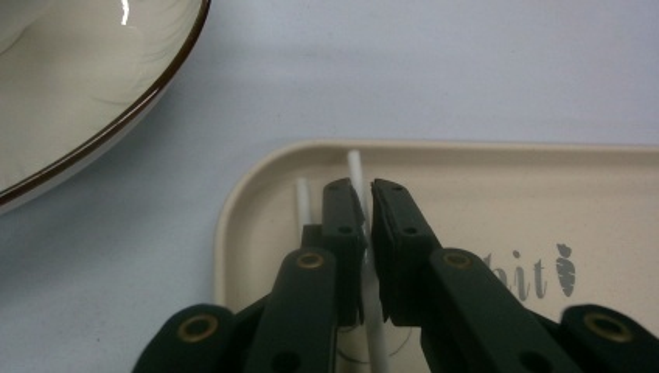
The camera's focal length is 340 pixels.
Between the point at (x=109, y=165) and the point at (x=437, y=132), the nearer to the camera turns out to be the point at (x=109, y=165).
Between the point at (x=19, y=97) and the point at (x=387, y=59), the nearer to the camera turns out to be the point at (x=19, y=97).
Between the point at (x=592, y=195) and the point at (x=184, y=111), the nearer to the camera turns out to be the point at (x=184, y=111).
Straight-line distance, the point at (x=592, y=195) to the point at (x=184, y=111): 175 millimetres.
The vector from the point at (x=387, y=59) to the point at (x=109, y=165) has a length of 123 millimetres.
The point at (x=188, y=219) appears at a camera distance of 107 millimetres.
